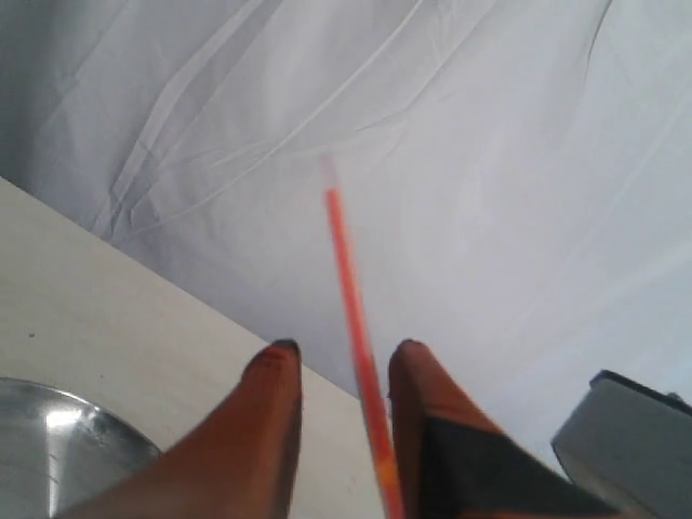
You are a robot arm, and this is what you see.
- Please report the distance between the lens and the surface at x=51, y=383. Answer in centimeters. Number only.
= 35.3
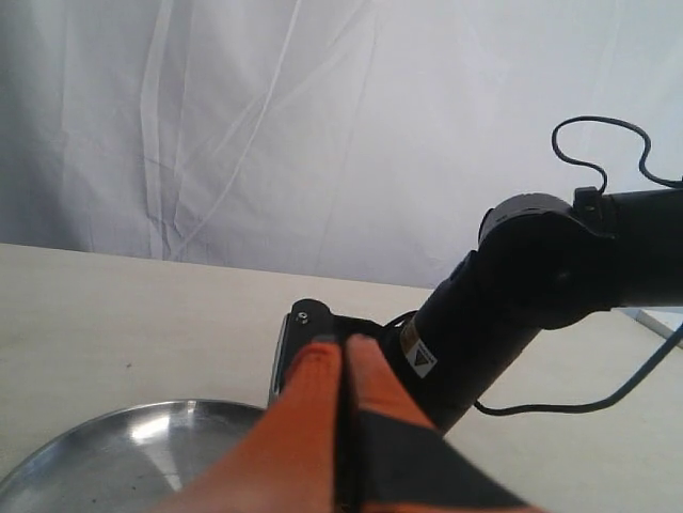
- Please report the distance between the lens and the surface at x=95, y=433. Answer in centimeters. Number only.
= 31.2
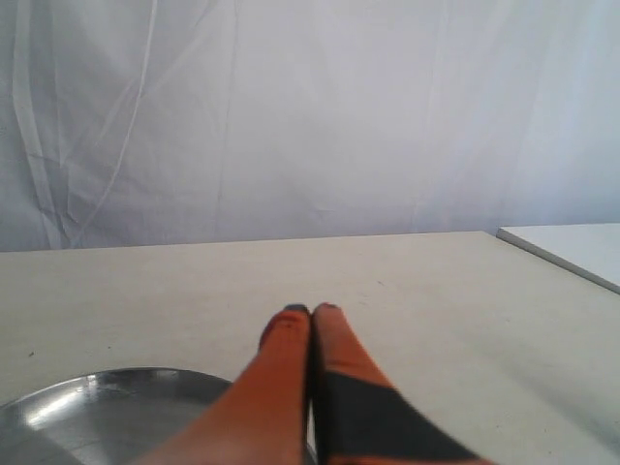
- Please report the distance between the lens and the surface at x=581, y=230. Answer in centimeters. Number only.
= 97.6
